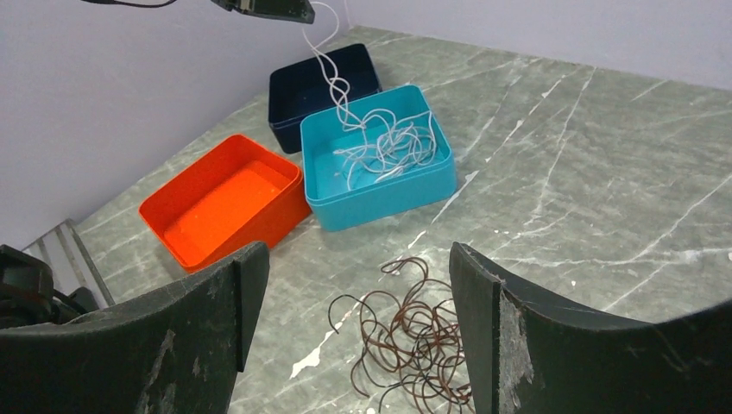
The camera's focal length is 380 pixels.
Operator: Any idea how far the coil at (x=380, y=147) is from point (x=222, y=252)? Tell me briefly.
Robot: approx 266 mm
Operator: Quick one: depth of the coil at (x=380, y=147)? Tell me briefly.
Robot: Estimated at 561 mm.
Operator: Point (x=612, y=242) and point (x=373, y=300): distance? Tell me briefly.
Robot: Roughly 253 mm.
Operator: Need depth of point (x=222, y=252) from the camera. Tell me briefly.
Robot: Roughly 432 mm from the viewpoint.
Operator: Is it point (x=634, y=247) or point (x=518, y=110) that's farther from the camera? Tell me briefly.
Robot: Point (x=518, y=110), I'd say.
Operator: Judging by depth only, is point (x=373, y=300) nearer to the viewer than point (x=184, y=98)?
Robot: yes
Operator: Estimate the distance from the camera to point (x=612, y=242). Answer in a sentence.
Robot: That's 378 mm.
